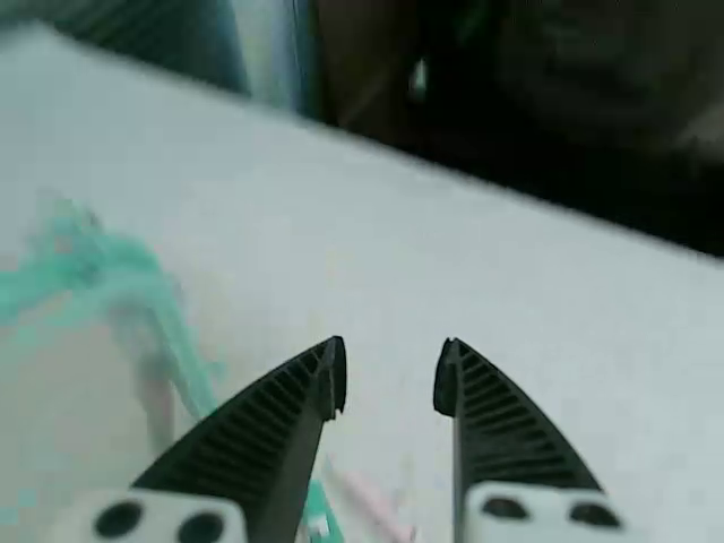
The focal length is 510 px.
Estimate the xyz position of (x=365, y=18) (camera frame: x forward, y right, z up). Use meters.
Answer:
(1.114, 0.022, 0.529)

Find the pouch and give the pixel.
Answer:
(102,283)

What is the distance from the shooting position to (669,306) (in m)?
0.402

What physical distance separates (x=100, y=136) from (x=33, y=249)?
0.143 m

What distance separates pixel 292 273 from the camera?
420 millimetres

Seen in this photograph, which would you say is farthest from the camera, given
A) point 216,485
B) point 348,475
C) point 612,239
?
point 612,239

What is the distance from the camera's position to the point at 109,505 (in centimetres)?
7.2

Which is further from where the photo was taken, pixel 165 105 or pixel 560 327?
pixel 165 105

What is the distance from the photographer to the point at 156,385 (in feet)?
1.189

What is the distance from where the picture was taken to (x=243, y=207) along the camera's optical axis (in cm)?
46.0

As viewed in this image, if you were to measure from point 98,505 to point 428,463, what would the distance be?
0.287m

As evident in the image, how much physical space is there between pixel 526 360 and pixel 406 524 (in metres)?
0.145

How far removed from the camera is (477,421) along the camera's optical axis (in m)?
0.099

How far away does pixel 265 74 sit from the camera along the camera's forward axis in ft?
3.229

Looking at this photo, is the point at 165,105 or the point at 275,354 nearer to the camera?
the point at 275,354

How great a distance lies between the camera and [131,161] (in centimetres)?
49.0

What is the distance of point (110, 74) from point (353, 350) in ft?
1.418

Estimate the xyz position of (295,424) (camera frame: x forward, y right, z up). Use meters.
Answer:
(0.097, -0.011, -0.031)
